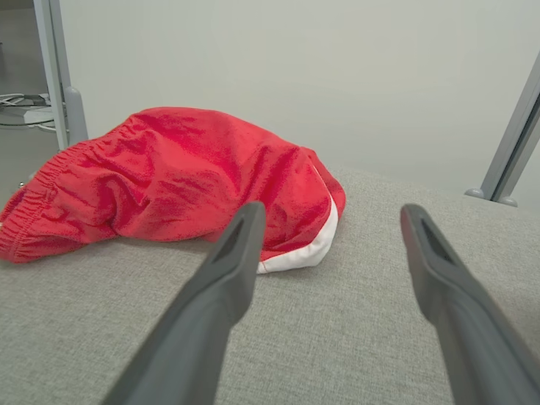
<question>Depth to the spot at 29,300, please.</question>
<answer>0.264 m</answer>
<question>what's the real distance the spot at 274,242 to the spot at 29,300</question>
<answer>0.160 m</answer>
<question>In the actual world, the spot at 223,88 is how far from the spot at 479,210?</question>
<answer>0.603 m</answer>
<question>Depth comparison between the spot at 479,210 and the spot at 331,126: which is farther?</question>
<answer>the spot at 331,126</answer>
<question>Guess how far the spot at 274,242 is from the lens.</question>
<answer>0.275 m</answer>
